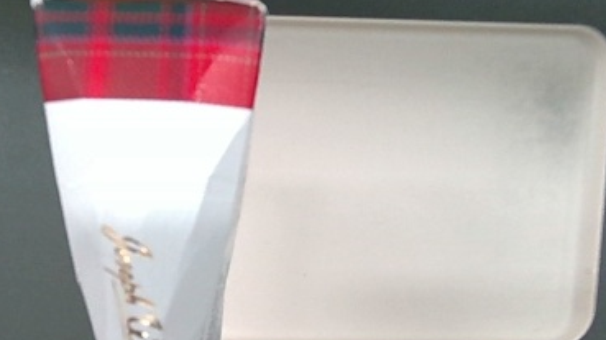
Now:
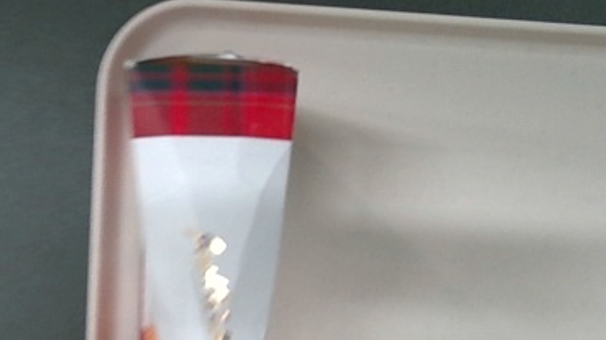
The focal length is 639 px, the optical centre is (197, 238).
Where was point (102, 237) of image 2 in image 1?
hidden
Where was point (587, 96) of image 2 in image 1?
[378, 54]
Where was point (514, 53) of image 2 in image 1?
[342, 34]
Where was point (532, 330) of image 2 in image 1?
[361, 171]
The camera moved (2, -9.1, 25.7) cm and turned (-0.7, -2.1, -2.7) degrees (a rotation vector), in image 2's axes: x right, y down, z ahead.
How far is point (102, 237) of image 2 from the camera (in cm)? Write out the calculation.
In image 1: hidden, so can't triangulate
Estimated depth ≈ 25.2 cm
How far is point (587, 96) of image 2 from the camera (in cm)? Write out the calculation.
In image 1: (378, 54)
Lens distortion: small
With the camera's turn undone = (378, 54) rotated by (0.7, 2.1, 2.7) degrees = (413, 53)
Parallax in x = 413 − 587 = -174 px
Pixels from centre = 413 − 197 = 216 px
Depth = (focal length × move right − pixels from centre × move ahead) / parallax = (639 × 2 − 216 × 25.7) / (-174) = (1278 − 5551.2) / (-174) = -4273.2 / (-174) = 24.6 cm
